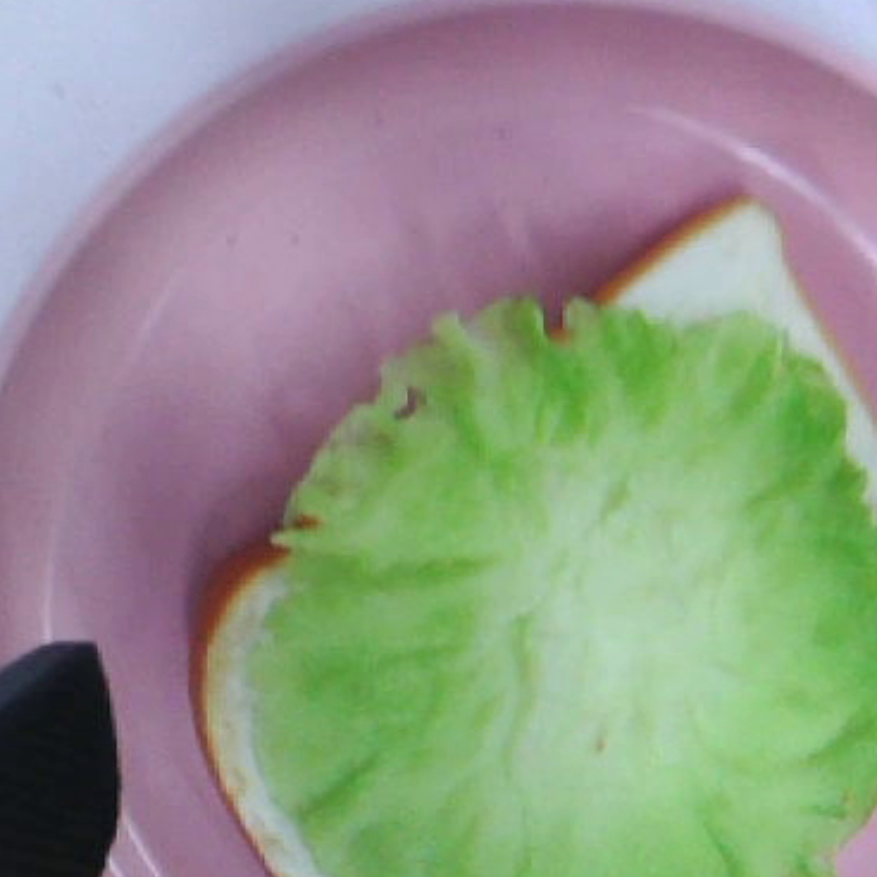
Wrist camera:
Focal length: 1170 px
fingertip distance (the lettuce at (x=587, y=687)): 83 millimeters.
